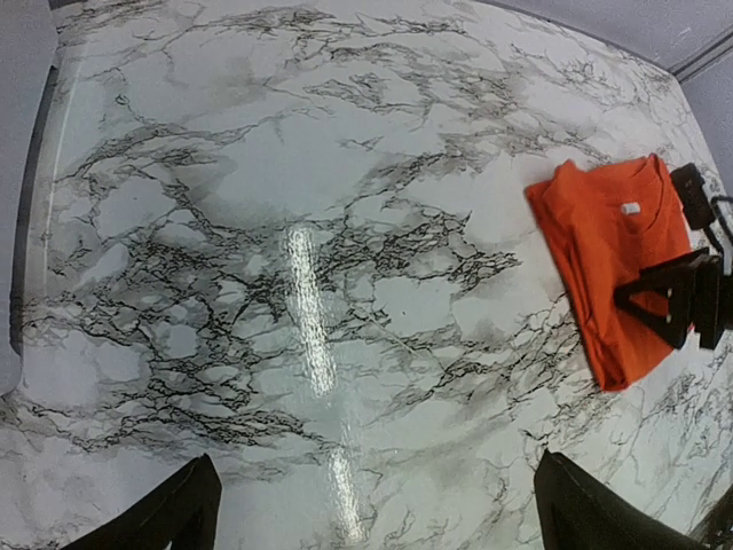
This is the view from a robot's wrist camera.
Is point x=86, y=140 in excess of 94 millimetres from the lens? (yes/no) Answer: yes
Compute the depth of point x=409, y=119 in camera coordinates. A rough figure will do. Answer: approx. 30 centimetres
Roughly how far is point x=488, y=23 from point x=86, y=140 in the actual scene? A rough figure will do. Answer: approx. 42 centimetres
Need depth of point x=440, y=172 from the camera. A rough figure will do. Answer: approx. 29 centimetres
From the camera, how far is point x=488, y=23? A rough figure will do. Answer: approx. 36 centimetres
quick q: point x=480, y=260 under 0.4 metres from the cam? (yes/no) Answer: yes
